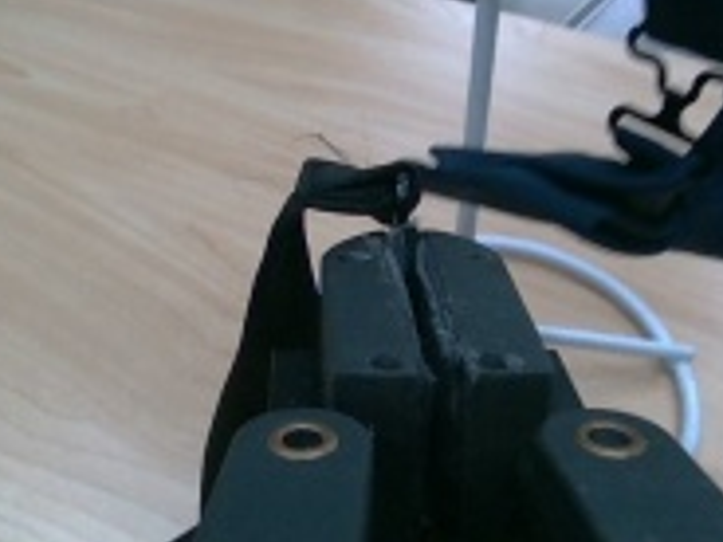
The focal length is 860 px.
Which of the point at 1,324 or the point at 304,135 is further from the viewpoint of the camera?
the point at 304,135

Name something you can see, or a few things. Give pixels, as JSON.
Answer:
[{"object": "dark strap", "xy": [603, 194]}]

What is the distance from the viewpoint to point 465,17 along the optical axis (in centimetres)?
48.0

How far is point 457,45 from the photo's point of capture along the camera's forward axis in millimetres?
456

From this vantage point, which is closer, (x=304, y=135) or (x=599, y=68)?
(x=304, y=135)

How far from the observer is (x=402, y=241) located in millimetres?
121

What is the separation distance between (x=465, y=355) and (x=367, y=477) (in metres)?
0.019

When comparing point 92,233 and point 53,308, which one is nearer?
point 53,308

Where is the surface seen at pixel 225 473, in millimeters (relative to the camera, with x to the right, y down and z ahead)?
(-11, 16, 67)

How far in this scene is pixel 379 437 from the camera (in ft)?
0.268

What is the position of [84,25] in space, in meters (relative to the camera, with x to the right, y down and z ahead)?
(-0.157, -0.139, 0.475)

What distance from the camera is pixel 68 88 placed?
1.391ft

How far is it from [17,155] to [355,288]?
326mm

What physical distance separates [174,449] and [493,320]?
19.4 cm

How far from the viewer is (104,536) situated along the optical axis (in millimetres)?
241

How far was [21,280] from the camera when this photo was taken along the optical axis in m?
0.318

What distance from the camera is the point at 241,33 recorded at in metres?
0.467

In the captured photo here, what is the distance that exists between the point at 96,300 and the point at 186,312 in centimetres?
3.5
